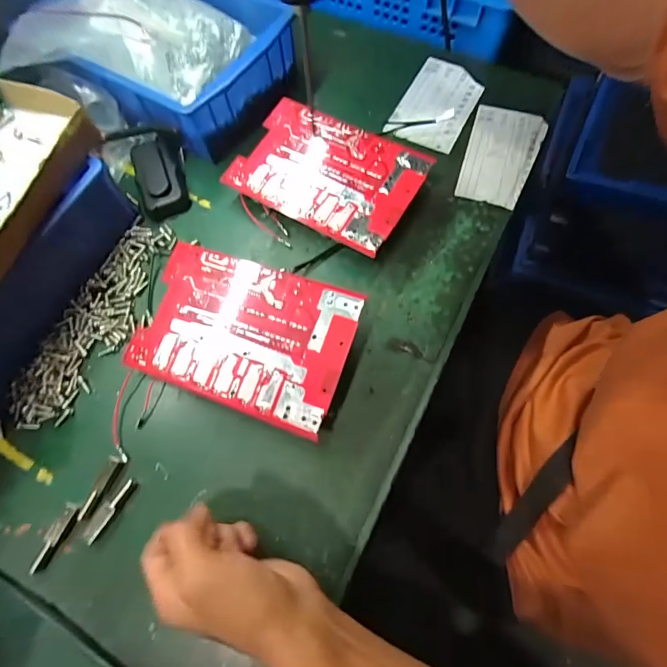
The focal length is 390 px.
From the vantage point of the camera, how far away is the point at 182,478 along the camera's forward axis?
34.9 cm

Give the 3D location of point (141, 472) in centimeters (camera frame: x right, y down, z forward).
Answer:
(-16.9, 12.2, 35.2)

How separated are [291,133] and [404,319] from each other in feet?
0.82

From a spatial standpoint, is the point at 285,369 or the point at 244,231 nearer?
the point at 285,369

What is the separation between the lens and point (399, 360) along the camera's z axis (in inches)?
14.78

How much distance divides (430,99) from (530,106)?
0.16 metres

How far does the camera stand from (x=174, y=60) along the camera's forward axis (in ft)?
1.52

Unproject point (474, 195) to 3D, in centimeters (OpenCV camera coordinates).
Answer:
(16.4, -16.1, 43.9)

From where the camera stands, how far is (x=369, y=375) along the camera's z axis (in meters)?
0.37

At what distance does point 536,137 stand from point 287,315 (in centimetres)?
38.8

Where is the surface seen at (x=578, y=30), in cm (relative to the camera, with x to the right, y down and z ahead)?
(16.7, -20.7, 25.3)

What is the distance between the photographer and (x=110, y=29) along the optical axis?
0.42 metres

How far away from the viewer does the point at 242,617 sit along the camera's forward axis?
0.711ft

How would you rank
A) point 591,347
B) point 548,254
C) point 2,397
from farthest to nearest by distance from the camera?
1. point 548,254
2. point 591,347
3. point 2,397

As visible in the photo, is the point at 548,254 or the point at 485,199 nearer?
the point at 485,199

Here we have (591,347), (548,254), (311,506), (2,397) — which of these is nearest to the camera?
(311,506)

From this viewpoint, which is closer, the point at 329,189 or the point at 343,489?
the point at 343,489

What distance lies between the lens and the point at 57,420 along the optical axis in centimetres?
36.7

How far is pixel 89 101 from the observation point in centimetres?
46.0

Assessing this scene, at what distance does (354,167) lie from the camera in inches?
16.17

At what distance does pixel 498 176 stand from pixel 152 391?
44.4 centimetres

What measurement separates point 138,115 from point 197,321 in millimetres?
293

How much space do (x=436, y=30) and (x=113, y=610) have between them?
2.441 feet
